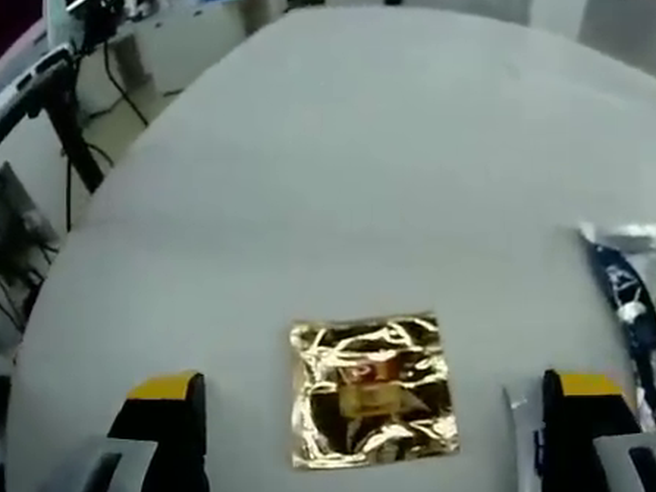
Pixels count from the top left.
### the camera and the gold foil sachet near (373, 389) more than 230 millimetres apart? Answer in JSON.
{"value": false}

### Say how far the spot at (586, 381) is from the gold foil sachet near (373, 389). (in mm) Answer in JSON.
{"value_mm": 81}

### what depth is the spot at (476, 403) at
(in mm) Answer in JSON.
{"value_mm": 103}

